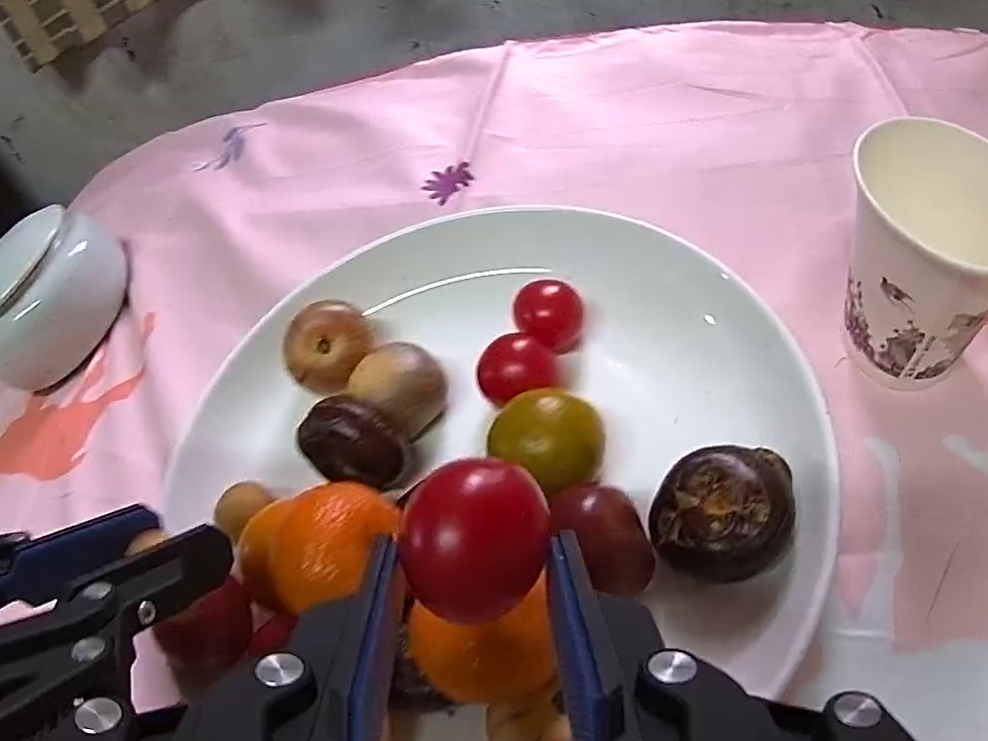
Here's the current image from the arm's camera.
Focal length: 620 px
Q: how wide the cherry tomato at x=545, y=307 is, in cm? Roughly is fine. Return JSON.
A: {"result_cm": 3}
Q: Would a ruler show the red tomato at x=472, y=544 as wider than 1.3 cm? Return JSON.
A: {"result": true}
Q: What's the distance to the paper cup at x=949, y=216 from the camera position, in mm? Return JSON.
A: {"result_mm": 173}
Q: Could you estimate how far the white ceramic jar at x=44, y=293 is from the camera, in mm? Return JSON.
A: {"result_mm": 329}
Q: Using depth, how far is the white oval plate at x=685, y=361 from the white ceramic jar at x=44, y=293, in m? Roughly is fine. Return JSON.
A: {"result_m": 0.38}
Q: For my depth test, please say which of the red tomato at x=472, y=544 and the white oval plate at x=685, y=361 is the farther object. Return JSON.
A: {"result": "white oval plate"}
